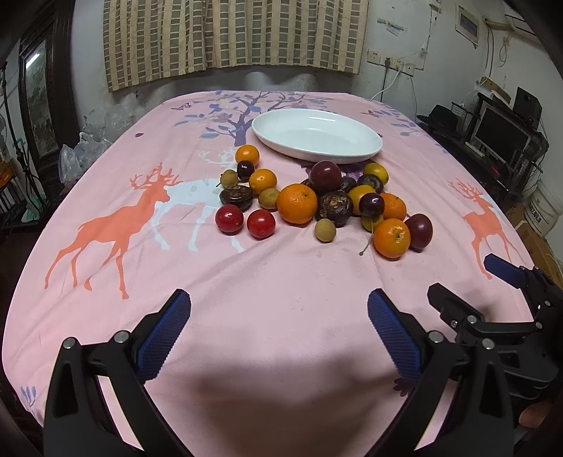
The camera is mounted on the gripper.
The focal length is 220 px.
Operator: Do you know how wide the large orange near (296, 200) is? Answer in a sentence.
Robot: I'd say 44 mm.
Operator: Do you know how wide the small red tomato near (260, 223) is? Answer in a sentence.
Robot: I'd say 29 mm.
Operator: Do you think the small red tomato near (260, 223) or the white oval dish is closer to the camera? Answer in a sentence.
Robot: The small red tomato sits closer.
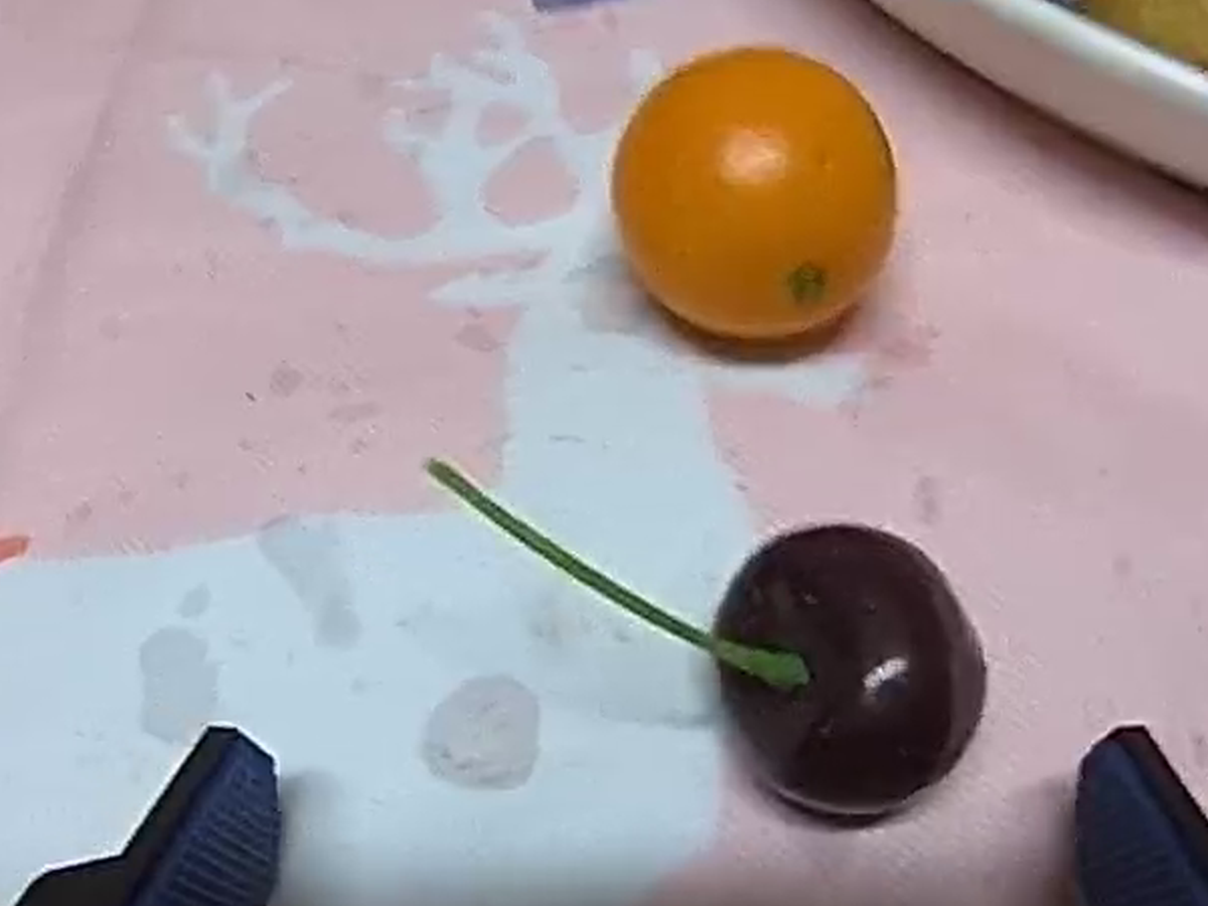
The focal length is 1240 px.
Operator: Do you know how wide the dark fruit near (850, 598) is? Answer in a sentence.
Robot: I'd say 25 mm.
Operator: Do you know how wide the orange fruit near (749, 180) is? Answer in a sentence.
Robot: I'd say 35 mm.
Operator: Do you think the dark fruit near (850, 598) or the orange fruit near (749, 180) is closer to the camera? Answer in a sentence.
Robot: The dark fruit sits closer.
